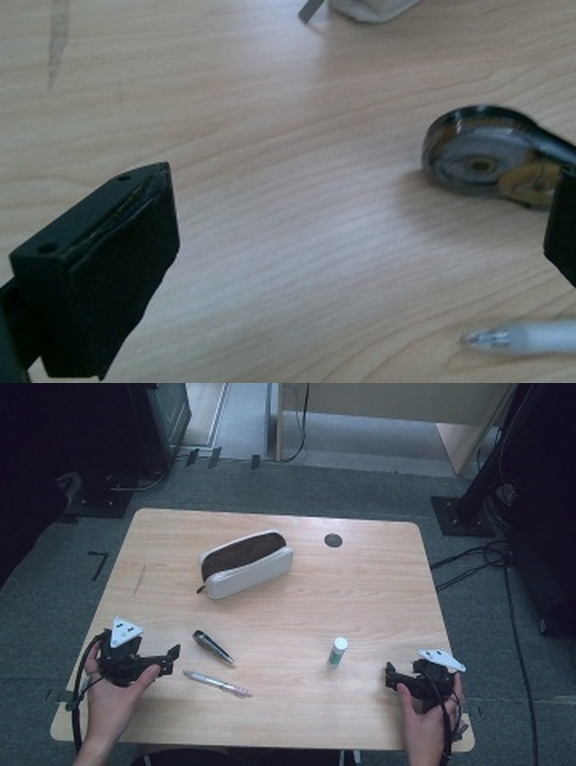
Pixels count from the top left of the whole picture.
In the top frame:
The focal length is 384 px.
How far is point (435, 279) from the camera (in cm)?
16.0
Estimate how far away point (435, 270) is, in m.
0.162
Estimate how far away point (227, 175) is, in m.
0.179
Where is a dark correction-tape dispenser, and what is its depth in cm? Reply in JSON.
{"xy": [500, 159], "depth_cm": 14.7}
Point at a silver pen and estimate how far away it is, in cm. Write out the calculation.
Position in the image: (547, 336)
Endpoints: (549, 322), (549, 352)
Size in the image = 352 − 322 = 30 px
Real size ≈ 1.1 cm
Depth = focal length × real size / size in the image = 384 × 1.1 / 30 = 14.1 cm
